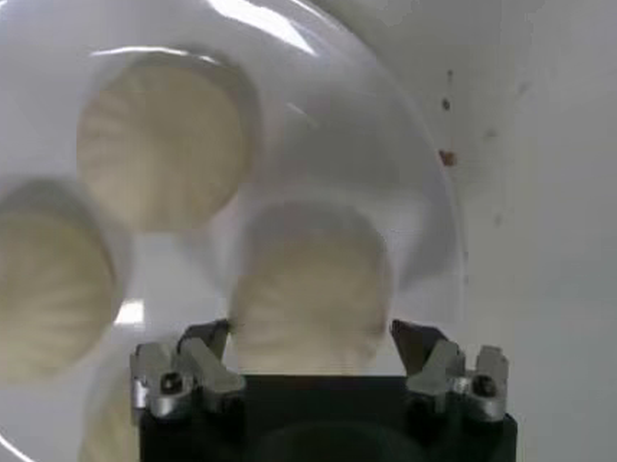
Prompt: Can you tell me whether the spot at 205,171 or the spot at 404,84 is closer to the camera?
Response: The spot at 205,171

Prompt: Compute the depth of the tabletop at 446,157 in camera coordinates.
Response: 262 mm

Prompt: Which is nearer in depth, the spot at 114,138 or the spot at 591,245?
Response: The spot at 114,138

Prompt: Along the viewing direction, how far away is the spot at 241,17?
Response: 218 mm

